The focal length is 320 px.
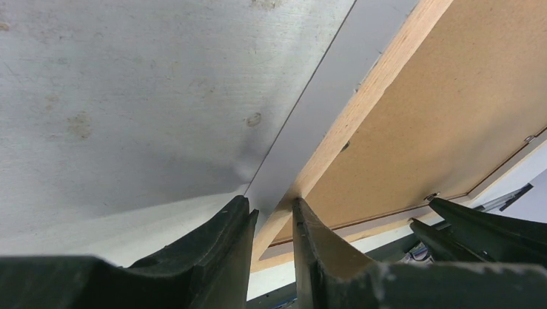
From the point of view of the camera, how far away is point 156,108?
10.0cm

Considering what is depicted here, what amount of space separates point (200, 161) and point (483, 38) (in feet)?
0.441

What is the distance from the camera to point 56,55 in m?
0.076

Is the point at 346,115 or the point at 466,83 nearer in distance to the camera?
the point at 346,115

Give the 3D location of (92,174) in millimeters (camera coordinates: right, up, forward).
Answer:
(-60, -7, 108)

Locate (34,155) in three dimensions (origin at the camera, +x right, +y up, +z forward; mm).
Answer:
(-69, 0, 93)

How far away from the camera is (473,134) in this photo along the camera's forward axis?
0.750ft

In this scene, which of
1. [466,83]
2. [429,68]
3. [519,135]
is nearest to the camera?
[429,68]

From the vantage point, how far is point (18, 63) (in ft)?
0.243

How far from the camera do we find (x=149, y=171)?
0.118 m

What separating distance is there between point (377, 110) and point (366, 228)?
0.455ft

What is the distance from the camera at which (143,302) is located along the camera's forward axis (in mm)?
45

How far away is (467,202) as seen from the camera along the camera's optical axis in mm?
372

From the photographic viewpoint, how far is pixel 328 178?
0.563ft

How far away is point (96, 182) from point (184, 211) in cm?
4.5

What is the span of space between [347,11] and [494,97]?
0.473 ft

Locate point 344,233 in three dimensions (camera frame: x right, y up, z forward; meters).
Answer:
(0.053, -0.059, 0.236)

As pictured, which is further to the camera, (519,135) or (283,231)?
(519,135)

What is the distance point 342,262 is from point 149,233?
4.17 inches

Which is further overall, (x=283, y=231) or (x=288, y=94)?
(x=283, y=231)

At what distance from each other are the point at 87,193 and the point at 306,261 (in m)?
0.081

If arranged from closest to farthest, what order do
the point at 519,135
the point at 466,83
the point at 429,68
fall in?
the point at 429,68, the point at 466,83, the point at 519,135

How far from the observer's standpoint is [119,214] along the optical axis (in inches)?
5.04
